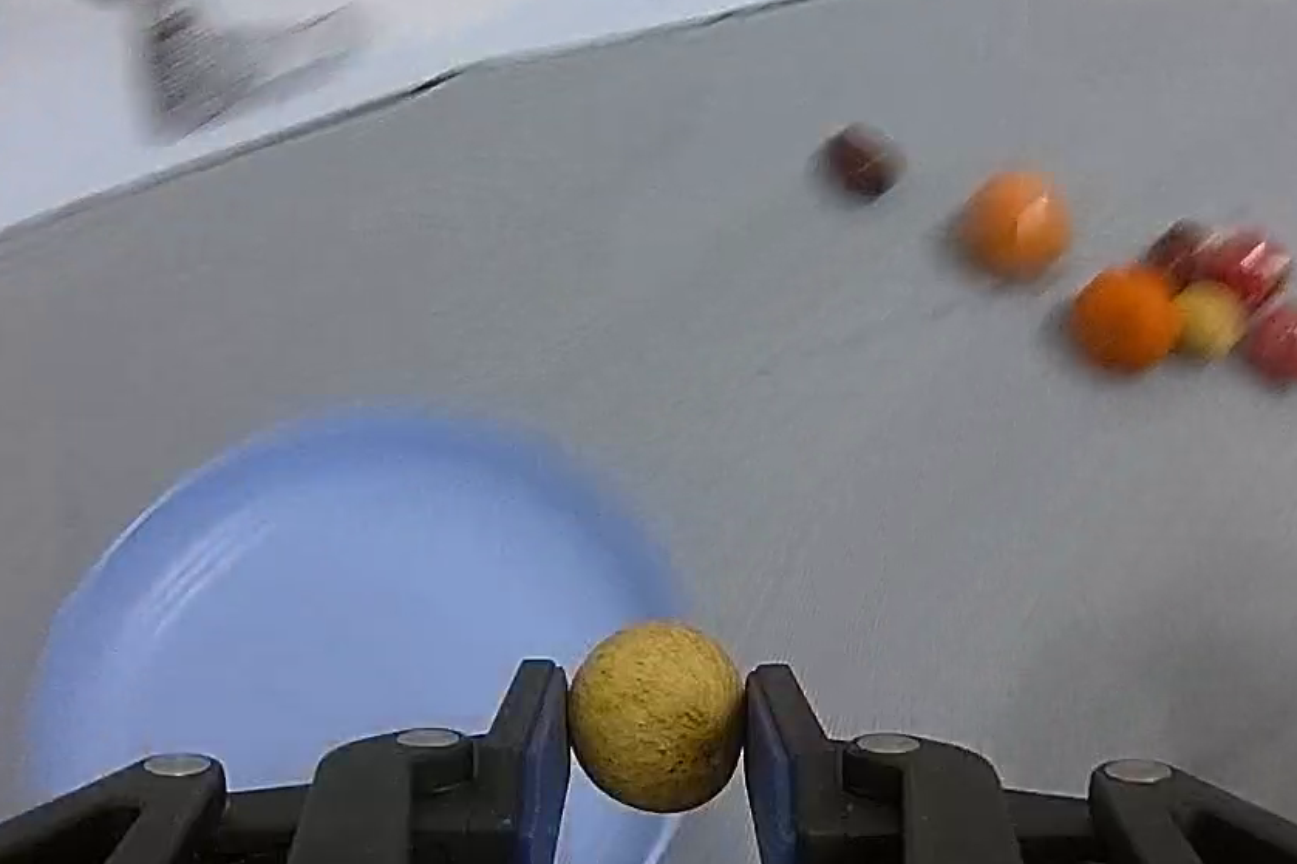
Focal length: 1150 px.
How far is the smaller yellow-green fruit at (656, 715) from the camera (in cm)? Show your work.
Physical span ~ 2.3 cm
Opposite edges: (656, 623), (656, 812)
Span in the image = 812 - 623 = 189 px
Depth = focal length * physical span / span in the image = 1150 * 2.3 / 189 = 14.0 cm
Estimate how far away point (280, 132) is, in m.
0.499
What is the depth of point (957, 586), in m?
0.336
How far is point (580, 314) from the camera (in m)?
0.416
